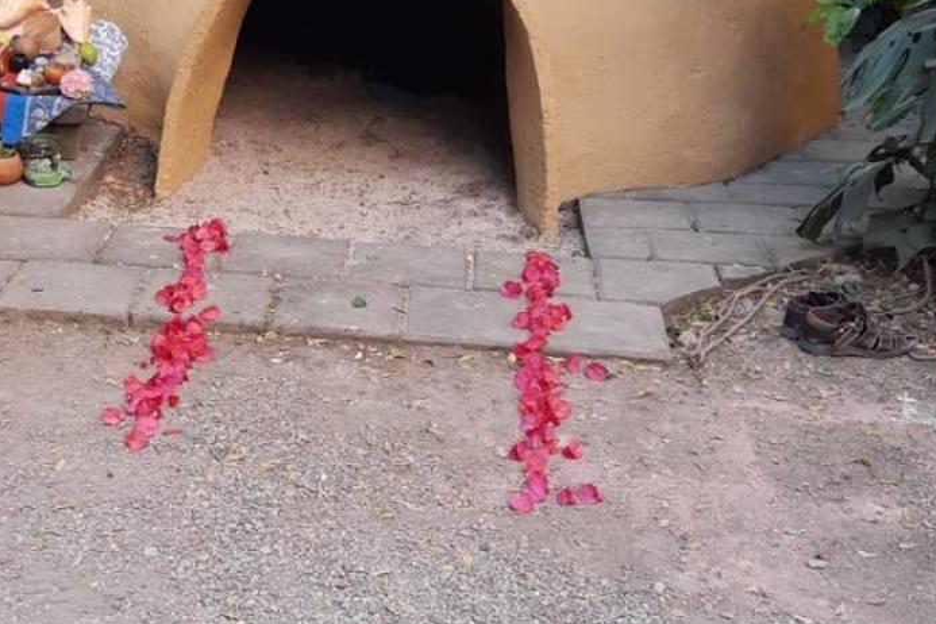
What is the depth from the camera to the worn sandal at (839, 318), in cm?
435.5
